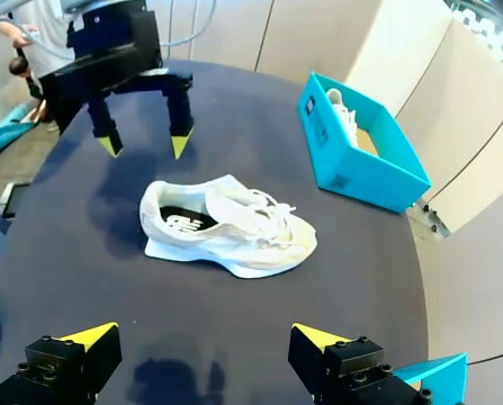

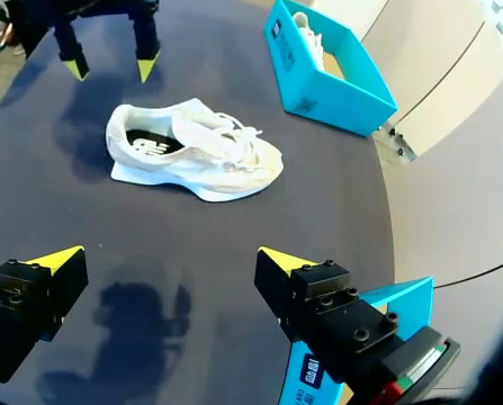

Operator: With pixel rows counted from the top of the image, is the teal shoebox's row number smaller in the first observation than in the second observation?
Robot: no
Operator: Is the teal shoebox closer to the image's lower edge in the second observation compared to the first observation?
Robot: no
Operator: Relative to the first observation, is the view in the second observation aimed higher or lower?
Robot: lower
